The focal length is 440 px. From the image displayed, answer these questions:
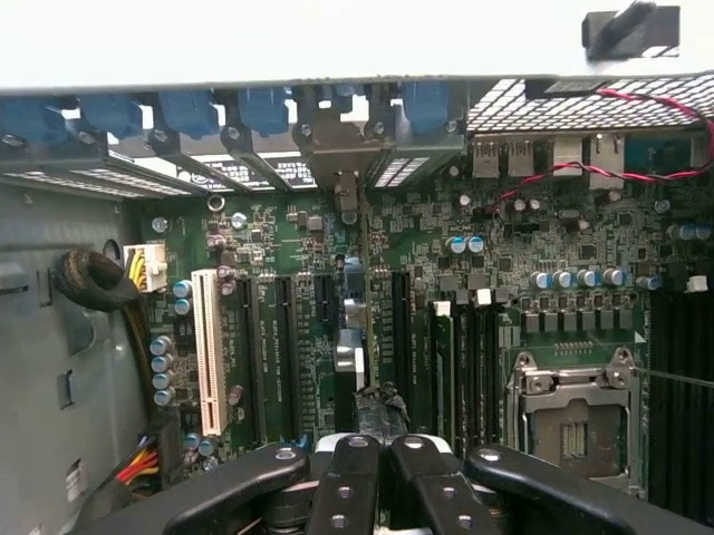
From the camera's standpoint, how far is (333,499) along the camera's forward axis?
82mm

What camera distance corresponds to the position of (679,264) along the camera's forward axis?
0.239 metres

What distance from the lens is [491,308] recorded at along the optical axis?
0.228 m

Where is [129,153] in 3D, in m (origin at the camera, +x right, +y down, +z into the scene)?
(-0.066, -0.035, 0.128)

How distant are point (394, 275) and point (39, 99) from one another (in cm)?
16.5

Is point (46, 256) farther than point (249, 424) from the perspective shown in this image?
No

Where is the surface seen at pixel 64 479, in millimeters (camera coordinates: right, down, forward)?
(-117, 83, 173)

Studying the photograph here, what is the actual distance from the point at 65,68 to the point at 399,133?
7.9cm

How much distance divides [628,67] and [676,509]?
0.271m

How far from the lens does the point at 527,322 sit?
236 mm

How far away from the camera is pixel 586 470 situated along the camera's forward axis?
0.245 meters

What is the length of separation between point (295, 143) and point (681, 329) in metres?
0.239

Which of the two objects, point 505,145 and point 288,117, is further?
point 505,145

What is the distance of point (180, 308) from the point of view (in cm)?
22.7

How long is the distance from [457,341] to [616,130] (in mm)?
126

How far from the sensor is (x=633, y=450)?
246 millimetres

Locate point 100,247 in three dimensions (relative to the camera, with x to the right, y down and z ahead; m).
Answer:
(-0.121, -0.012, 0.207)

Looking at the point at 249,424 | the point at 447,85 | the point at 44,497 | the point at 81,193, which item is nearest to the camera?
the point at 447,85

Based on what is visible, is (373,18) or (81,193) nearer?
(373,18)

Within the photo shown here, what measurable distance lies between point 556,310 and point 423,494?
18.3cm

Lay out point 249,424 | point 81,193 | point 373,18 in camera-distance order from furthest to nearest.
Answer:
1. point 249,424
2. point 81,193
3. point 373,18

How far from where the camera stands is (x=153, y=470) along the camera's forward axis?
212mm

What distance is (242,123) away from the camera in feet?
0.396
